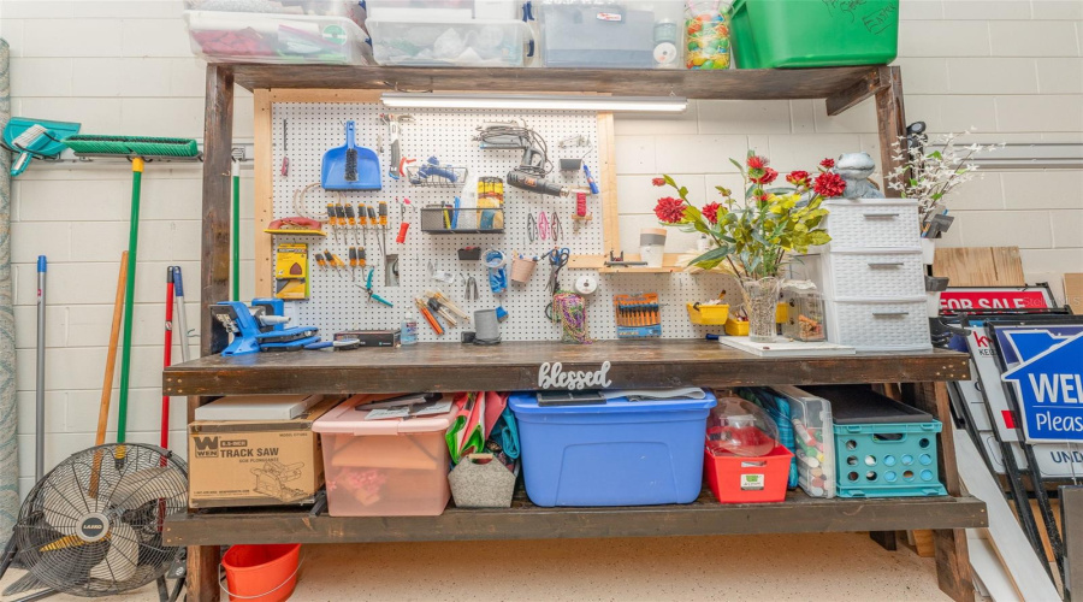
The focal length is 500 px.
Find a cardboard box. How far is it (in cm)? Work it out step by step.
Location: (256, 460)
Endpoints: (189, 473), (320, 448)
Span in pixels = √((320 - 189)² + (473 - 448)²) = 133 px
True span ≈ 44.2 cm
Depth = focal length · true span / span in pixels = 500 · 44.2 / 133 = 166.2 cm
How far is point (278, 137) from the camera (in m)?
2.269
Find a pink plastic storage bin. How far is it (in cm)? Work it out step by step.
Location: (384, 462)
Endpoints: (323, 447), (447, 479)
Span in pixels = √((447 - 323)² + (479 - 447)²) = 128 px
True span ≈ 42.7 cm
Depth = focal length · true span / span in pixels = 500 · 42.7 / 128 = 166.8 cm
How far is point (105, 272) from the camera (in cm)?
230.0
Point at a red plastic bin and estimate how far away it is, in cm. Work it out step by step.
Location: (747, 476)
Endpoints: (706, 476), (788, 476)
Span in pixels = 788 - 706 = 82 px
True span ≈ 27.8 cm
Depth = focal length · true span / span in pixels = 500 · 27.8 / 82 = 169.5 cm
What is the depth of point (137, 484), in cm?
186.0
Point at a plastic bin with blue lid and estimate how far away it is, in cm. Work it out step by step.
Location: (614, 450)
Endpoints: (522, 453), (700, 448)
Span in pixels = √((700 - 522)² + (453 - 448)²) = 178 px
True span ≈ 60.4 cm
Depth = focal length · true span / span in pixels = 500 · 60.4 / 178 = 169.7 cm
